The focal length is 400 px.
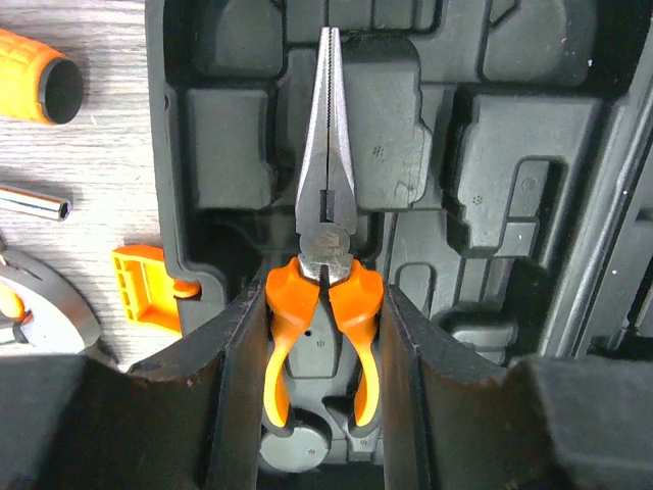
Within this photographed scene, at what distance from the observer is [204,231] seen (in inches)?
5.74

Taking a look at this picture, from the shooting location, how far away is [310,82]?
0.136 meters

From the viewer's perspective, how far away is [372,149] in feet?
0.424

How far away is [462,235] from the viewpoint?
14.7 cm

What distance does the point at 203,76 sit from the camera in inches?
5.14

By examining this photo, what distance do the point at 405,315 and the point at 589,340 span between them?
10.2cm

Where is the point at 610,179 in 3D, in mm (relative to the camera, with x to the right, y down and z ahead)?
(92, -22, 128)

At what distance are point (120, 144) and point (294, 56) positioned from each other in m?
0.075

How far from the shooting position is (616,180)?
12.8 centimetres

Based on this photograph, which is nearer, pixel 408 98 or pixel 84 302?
pixel 408 98

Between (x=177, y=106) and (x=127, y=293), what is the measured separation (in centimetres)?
9.7

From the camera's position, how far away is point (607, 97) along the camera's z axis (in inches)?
4.77

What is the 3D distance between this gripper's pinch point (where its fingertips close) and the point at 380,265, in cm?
3.1

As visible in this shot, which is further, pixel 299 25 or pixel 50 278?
pixel 50 278

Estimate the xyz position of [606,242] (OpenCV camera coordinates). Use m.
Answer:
(0.098, -0.001, 0.139)

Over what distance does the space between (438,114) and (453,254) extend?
0.058 m

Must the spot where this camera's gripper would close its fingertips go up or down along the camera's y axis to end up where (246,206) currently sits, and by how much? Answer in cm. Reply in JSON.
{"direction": "up", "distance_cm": 3.1}

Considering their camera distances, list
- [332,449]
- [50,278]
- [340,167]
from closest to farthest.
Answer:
[340,167], [50,278], [332,449]

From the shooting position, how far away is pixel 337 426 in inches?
8.10

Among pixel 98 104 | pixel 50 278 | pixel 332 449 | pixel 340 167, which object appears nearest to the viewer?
pixel 340 167

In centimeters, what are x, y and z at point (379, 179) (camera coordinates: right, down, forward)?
(1.7, -2.2, 13.4)

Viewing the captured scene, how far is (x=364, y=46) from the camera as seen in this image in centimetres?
12.3

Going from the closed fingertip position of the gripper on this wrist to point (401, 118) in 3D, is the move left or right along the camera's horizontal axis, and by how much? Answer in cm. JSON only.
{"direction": "right", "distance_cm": 2.6}

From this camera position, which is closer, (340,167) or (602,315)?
(340,167)

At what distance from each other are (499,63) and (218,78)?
9.6 cm

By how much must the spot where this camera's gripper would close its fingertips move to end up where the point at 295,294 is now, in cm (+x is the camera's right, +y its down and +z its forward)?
(-0.8, -0.1, -2.0)

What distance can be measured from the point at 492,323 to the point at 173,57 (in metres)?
0.156
